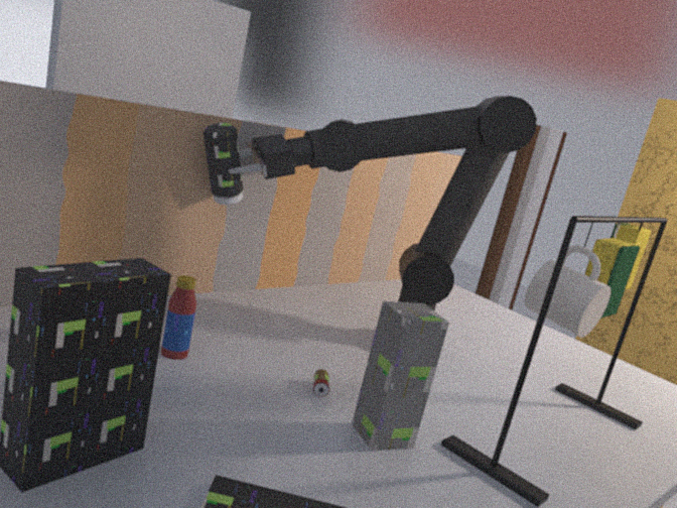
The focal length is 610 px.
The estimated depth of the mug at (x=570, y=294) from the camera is 831 mm.
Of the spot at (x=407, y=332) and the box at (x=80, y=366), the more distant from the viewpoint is the spot at (x=407, y=332).
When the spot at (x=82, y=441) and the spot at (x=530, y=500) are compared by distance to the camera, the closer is the spot at (x=82, y=441).
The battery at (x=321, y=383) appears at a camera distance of 978 mm.
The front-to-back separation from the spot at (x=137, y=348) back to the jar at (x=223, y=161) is 468 mm.
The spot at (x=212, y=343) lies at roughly 1086 mm from the camera.
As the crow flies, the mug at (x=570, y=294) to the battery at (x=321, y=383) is 400 mm.
